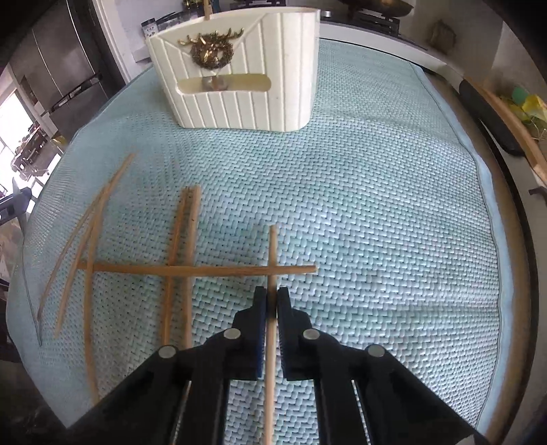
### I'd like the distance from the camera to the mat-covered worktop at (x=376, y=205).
Around 159 mm.

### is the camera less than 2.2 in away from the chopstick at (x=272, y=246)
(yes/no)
No

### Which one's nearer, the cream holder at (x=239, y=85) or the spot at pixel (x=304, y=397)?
That's the spot at pixel (x=304, y=397).

